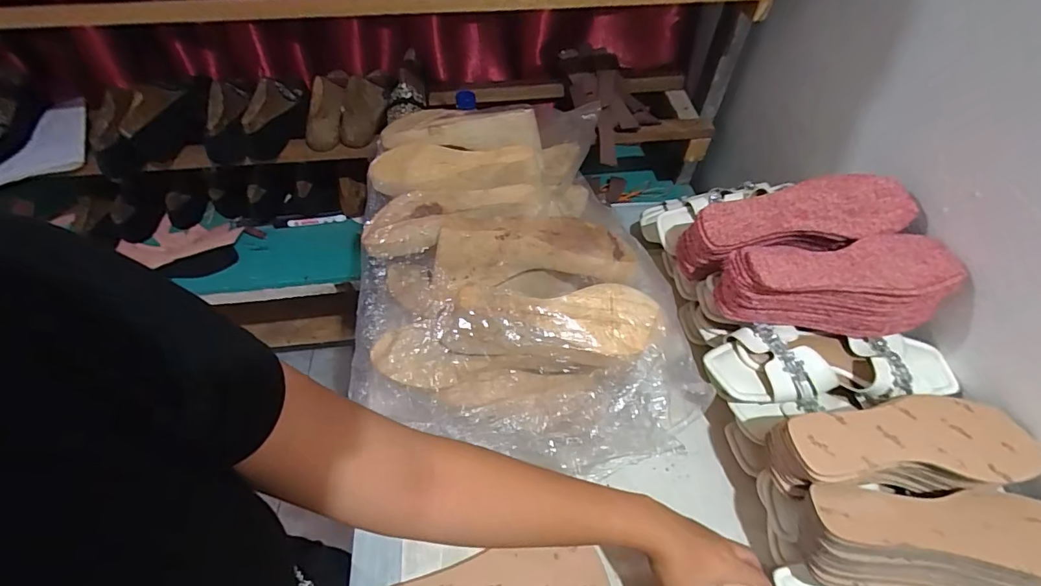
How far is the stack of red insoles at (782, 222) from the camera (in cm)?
58.2
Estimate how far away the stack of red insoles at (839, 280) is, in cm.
53.4
